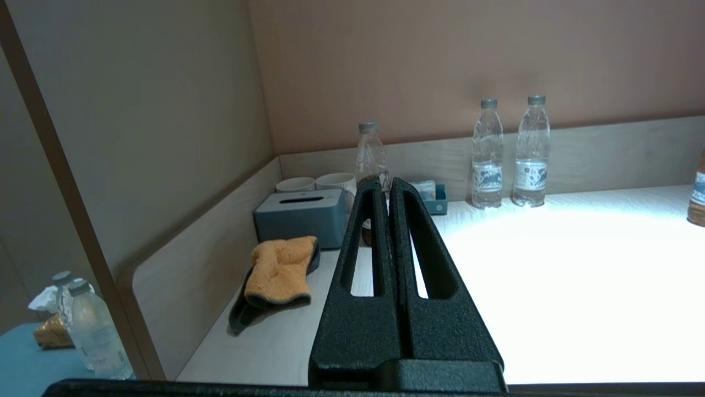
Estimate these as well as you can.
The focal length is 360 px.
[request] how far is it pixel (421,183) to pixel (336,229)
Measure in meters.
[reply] Close to 0.249 m.
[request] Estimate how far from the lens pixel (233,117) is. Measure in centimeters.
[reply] Maybe 65.1 cm.
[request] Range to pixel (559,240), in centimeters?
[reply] Looks like 62.7 cm.
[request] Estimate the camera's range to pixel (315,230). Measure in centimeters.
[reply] Roughly 66.9 cm from the viewpoint.
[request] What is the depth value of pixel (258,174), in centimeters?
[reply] Close to 71.1 cm.
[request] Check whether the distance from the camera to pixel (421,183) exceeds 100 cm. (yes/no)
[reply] no
